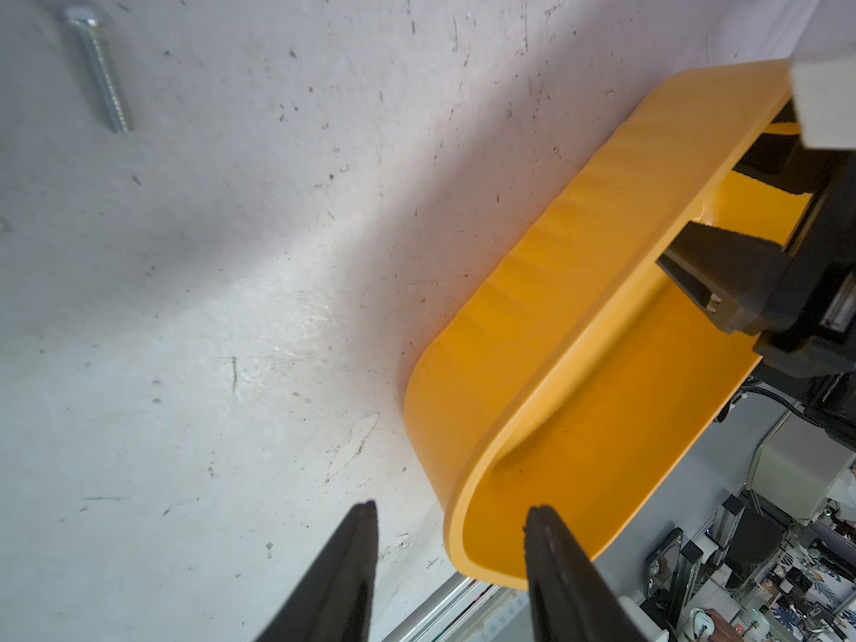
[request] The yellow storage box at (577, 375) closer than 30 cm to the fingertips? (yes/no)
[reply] Yes
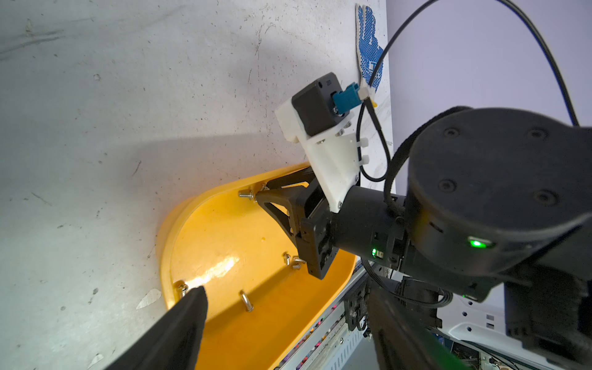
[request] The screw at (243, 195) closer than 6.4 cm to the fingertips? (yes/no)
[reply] No
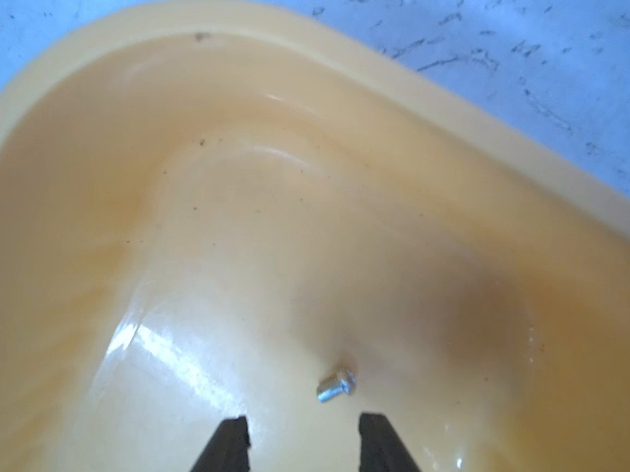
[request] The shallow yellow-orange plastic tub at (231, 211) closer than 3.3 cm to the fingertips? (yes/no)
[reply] No
